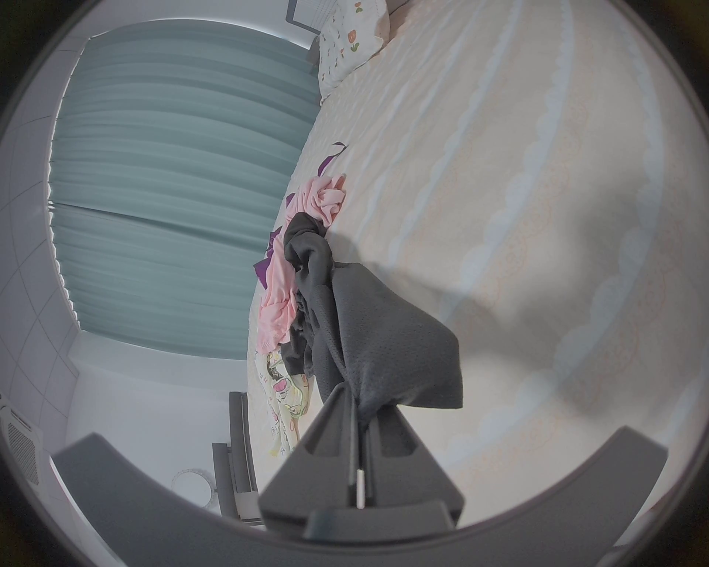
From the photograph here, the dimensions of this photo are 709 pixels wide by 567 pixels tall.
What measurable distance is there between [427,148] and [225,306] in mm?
2160

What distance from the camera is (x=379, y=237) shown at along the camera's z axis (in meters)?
0.205

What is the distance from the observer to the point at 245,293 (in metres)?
1.761

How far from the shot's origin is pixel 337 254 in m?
0.282

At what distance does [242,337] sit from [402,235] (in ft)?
8.165

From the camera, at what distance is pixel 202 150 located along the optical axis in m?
0.941

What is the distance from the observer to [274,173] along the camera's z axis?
1256 mm

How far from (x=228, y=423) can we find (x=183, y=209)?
7.849 feet

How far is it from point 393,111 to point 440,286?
27.6cm

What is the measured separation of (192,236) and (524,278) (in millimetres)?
1878

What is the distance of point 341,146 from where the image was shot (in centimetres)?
37.4

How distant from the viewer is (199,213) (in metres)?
1.191

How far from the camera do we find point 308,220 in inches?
12.51

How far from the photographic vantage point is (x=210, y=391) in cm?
181.0

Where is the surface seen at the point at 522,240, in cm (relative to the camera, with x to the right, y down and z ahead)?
(9.8, -2.5, 8.7)

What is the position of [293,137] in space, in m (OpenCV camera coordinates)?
(-0.440, -1.059, 1.146)

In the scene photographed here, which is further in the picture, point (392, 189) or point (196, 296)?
point (196, 296)

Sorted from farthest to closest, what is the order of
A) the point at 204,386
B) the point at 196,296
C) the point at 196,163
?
the point at 204,386
the point at 196,296
the point at 196,163

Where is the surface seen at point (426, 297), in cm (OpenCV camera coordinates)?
(5.6, 1.0, 14.1)

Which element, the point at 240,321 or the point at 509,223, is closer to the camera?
the point at 509,223

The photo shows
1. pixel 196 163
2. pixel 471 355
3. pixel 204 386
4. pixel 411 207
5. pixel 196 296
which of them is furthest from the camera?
pixel 204 386

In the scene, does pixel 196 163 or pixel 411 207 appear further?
pixel 196 163

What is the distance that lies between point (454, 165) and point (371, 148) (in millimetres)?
177
